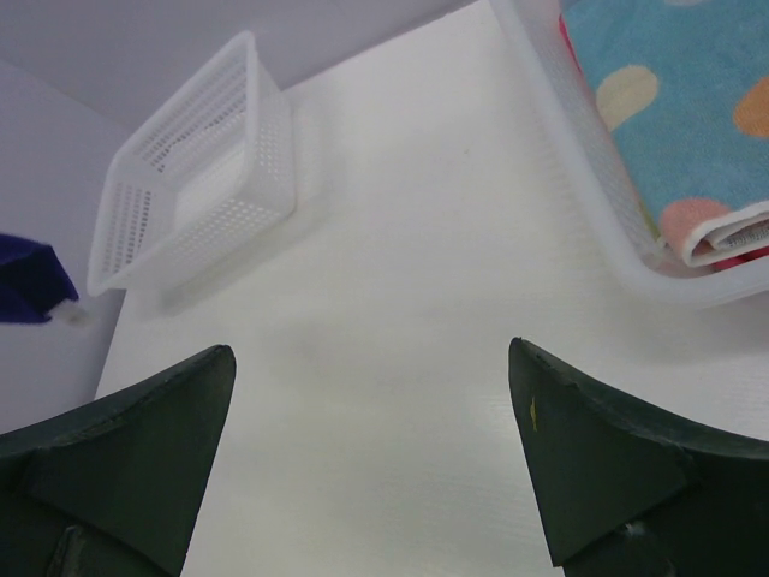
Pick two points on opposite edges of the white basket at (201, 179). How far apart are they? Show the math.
Actual size ≈ 37.0 cm
Edge pixels: (88, 288), (286, 102)
Size in pixels = √((286 − 88)² + (288 − 102)²) = 272 px
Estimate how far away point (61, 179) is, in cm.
76.7
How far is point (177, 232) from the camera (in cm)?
54.7
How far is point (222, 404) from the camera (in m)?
0.138
